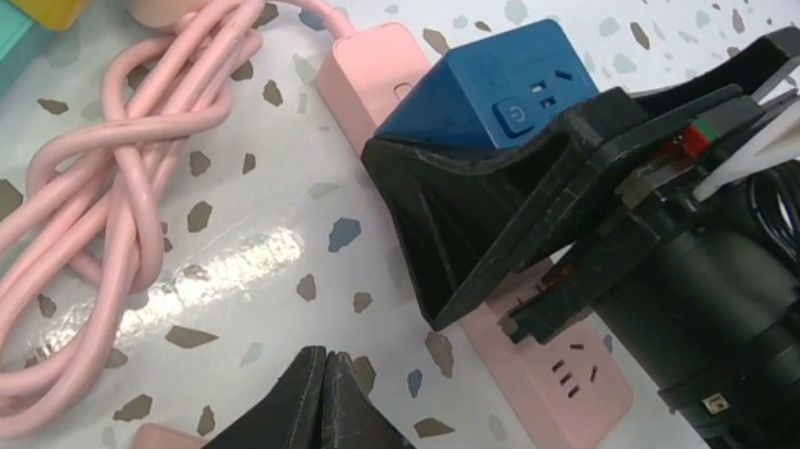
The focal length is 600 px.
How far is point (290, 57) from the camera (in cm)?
27.0
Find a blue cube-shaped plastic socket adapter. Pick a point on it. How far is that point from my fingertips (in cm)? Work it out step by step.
Where the fingertips would meet: pixel (325, 360), depth ≈ 14.8 cm
Blue cube-shaped plastic socket adapter: pixel (496, 89), depth ≈ 19.3 cm
Ahead = object depth - fingertip depth = 19.3 - 14.8 = 4.5 cm
Right of the fingertips ≈ 5.3 cm
Down from the fingertips ≈ -8.1 cm
Straight-line distance = √(ahead² + right² + down²) = √(4.5² + 5.3² + (-8.1)²) = 10.7 cm
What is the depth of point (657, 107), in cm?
19.8
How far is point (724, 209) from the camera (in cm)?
15.8
